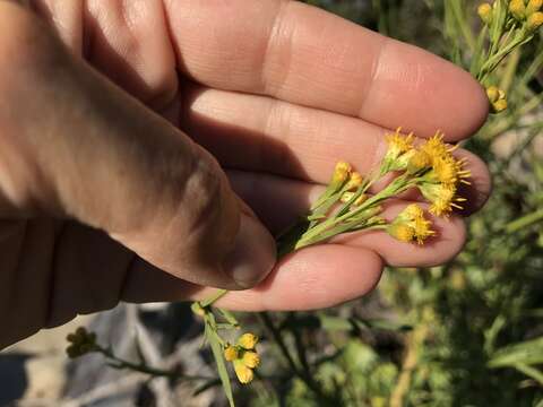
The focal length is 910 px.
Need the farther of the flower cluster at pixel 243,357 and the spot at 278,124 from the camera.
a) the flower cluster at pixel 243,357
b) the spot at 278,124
b)
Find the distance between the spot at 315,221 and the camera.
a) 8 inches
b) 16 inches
a)
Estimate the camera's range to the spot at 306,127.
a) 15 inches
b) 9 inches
b)
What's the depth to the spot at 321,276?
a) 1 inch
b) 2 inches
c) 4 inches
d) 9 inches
d)
